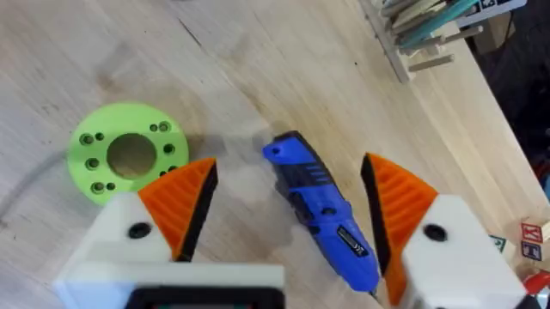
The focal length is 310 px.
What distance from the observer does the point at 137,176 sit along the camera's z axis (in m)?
0.264

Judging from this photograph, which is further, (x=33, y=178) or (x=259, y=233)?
(x=259, y=233)

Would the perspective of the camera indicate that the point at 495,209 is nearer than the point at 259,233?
No

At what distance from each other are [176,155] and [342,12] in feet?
0.818

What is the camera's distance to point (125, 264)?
101 mm

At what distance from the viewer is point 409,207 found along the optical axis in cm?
13.6

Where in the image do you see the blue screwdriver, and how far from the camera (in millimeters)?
(320, 210), 301 millimeters

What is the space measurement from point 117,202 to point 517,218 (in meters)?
0.626

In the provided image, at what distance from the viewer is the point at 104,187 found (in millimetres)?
247

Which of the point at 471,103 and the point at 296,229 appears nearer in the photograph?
the point at 296,229

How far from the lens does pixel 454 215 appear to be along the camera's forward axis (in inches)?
4.94

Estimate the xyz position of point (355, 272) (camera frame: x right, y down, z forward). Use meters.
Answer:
(0.076, 0.122, 0.313)

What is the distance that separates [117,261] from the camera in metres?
0.102

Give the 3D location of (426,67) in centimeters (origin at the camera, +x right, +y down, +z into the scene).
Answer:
(17.4, -9.8, 37.0)

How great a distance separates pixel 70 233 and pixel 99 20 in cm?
17.5

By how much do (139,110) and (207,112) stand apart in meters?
0.063

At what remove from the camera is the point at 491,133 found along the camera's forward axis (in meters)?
0.493

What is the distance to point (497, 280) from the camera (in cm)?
9.8
